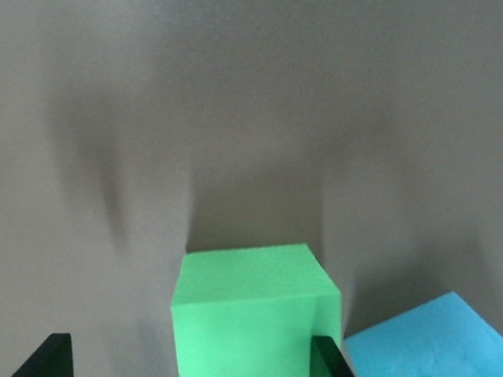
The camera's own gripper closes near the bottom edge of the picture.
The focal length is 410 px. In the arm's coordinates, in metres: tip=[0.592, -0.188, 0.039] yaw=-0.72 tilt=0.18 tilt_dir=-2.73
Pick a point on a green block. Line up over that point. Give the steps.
Green block: pixel (249, 306)
Spot straight below the gripper: (191, 359)
Offset right in the image ~ 0.023 m
Offset up in the image ~ 0.031 m
Image right, in the arm's axes = (cos(yaw), sin(yaw)) = (cos(-0.72), sin(-0.72)) = (0.752, -0.659)
Image up, in the arm's axes = (-sin(yaw), cos(yaw)) = (0.659, 0.752)
Move = offset right * image right + offset up * image up = 0.023 * (0.752, -0.659) + 0.031 * (0.659, 0.752) = (0.038, 0.008) m
Goal = tip + move = (0.592, -0.188) + (0.038, 0.008) = (0.630, -0.180) m
Length of the move = sqrt(0.038**2 + 0.008**2) = 0.039 m
Already lined up (within 0.02 m)? 0.039 >= 0.02, so no
